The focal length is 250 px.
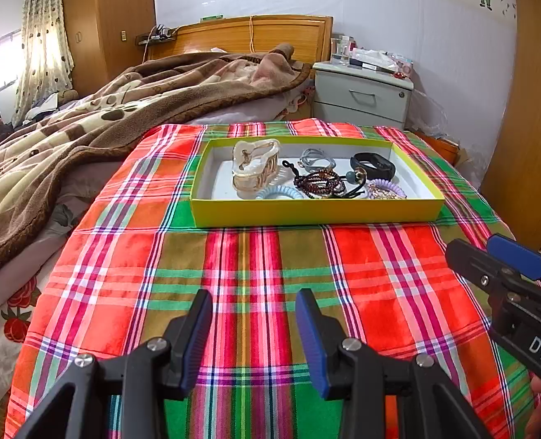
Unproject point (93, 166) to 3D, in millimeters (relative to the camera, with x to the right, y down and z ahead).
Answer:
(-345, -110, 404)

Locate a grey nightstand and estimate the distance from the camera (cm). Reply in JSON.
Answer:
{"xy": [361, 95], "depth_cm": 87.1}

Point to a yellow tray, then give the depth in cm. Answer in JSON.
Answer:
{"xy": [314, 210], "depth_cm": 23.9}

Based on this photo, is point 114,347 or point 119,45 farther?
point 119,45

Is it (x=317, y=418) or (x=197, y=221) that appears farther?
(x=197, y=221)

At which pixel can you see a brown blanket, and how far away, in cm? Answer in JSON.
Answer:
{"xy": [50, 153], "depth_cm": 51.2}

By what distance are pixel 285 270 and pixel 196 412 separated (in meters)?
0.13

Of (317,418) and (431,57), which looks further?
(431,57)

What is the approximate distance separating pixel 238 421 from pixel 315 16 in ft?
5.10

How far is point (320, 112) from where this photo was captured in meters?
1.00

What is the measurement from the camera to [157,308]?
0.17 meters

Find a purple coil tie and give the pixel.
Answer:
(388, 186)

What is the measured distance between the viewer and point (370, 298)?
187mm

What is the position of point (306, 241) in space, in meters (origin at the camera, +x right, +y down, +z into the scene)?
(0.034, 0.020, 0.233)

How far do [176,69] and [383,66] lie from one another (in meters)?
1.05

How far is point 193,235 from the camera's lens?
233mm

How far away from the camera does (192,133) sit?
1.399 ft

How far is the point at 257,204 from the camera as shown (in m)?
0.23

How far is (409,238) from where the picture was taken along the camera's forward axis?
0.791ft

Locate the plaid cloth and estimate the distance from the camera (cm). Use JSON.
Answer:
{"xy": [256, 269], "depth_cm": 21.1}

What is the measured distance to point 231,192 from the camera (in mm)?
291

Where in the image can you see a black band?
[374,165]

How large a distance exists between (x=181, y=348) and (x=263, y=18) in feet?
5.40
